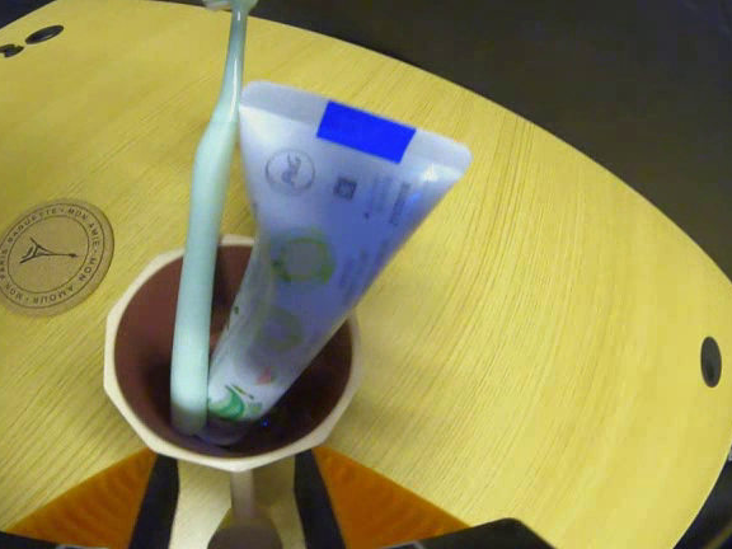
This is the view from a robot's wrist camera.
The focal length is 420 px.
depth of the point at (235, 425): 12.6 centimetres.
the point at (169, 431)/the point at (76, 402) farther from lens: The point at (76, 402).
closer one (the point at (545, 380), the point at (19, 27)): The point at (545, 380).
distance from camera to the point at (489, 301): 25.3 centimetres.
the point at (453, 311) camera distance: 24.3 centimetres.
